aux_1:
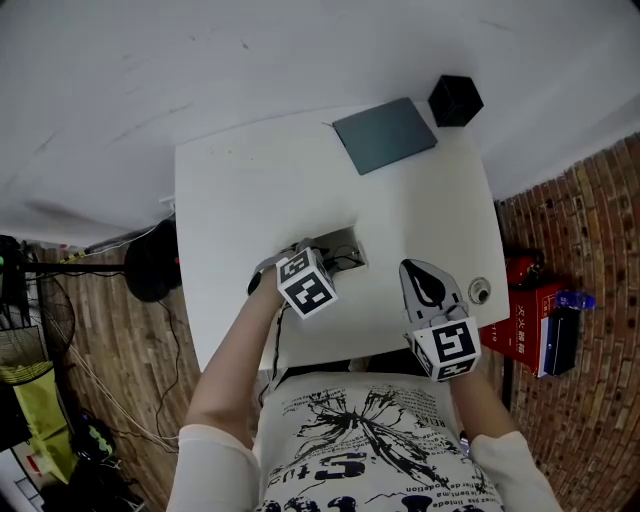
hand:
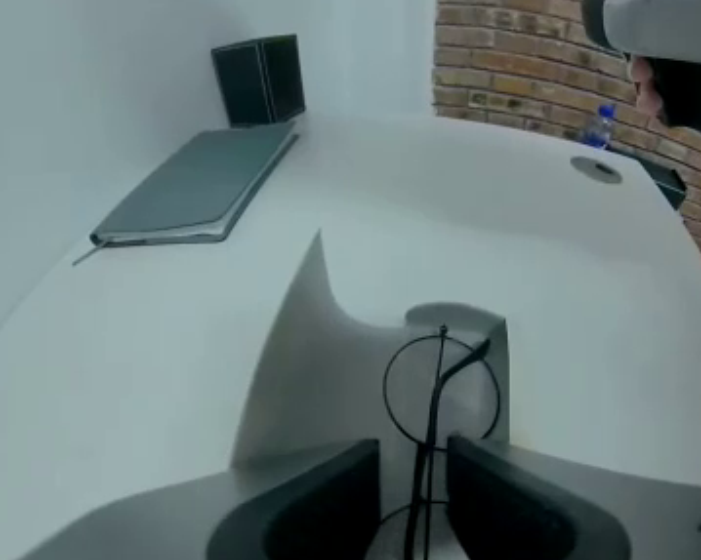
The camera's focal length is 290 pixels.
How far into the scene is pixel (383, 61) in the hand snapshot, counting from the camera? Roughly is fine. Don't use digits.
Seventy centimetres
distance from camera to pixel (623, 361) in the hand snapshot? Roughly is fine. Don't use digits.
Twelve centimetres
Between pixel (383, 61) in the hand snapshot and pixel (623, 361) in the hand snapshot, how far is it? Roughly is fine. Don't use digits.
Eighty-six centimetres
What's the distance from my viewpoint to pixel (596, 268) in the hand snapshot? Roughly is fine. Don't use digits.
Seventeen centimetres
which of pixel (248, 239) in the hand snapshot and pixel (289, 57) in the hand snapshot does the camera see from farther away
Pixel (289, 57) in the hand snapshot
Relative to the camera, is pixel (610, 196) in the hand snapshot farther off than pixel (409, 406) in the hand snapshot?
Yes
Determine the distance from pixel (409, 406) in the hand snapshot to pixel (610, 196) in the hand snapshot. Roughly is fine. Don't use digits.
Thirty-one centimetres
